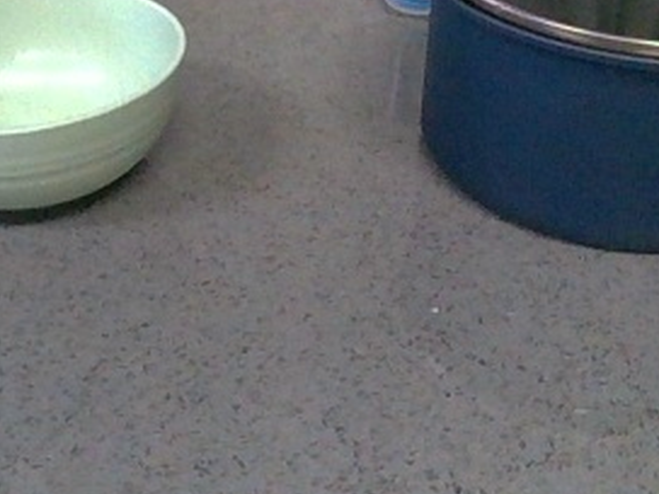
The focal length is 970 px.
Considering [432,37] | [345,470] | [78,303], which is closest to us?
[345,470]

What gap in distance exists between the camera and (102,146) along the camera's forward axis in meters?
0.358

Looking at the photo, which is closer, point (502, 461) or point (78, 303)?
point (502, 461)

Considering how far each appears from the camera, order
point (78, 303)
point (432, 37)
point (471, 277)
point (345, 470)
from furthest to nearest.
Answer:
point (432, 37) → point (471, 277) → point (78, 303) → point (345, 470)

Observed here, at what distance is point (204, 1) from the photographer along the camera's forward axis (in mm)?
563

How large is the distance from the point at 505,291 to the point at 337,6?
0.267m

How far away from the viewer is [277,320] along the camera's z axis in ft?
1.119

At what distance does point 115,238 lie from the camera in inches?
14.75

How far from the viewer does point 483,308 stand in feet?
1.151

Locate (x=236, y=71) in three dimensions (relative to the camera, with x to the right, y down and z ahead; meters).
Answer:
(-0.048, -0.090, 0.490)

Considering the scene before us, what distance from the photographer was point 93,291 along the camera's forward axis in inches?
13.76

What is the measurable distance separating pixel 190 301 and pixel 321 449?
0.263ft

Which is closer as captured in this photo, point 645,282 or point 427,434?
point 427,434

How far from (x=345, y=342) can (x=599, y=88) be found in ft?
0.408

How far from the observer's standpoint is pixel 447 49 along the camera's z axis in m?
0.386

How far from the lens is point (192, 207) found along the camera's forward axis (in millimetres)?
393

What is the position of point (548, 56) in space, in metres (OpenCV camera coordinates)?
(0.077, -0.067, 0.340)

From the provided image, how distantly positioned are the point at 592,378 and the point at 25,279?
201 millimetres

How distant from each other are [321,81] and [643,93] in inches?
7.58

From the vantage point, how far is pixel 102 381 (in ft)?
1.030

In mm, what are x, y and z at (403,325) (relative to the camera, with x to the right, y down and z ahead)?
(25, 27, 342)

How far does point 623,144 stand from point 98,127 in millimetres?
190

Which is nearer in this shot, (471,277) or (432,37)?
(471,277)
